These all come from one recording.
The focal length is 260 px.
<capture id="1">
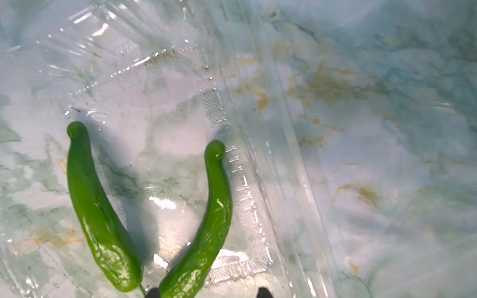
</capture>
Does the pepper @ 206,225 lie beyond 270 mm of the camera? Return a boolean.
False
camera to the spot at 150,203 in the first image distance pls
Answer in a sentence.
I'd estimate 160 mm.
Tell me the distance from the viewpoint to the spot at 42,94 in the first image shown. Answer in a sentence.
The depth is 151 mm.
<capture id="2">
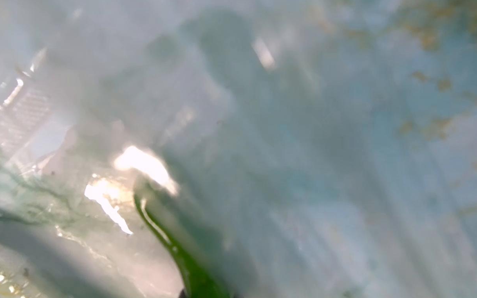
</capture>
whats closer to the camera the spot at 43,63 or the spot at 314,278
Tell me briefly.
the spot at 43,63
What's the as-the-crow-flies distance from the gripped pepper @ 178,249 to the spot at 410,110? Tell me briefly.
Around 77 mm, point to point.
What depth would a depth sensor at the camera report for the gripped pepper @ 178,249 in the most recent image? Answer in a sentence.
It's about 86 mm away.
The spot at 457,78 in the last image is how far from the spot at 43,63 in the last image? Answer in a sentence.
My estimate is 108 mm.
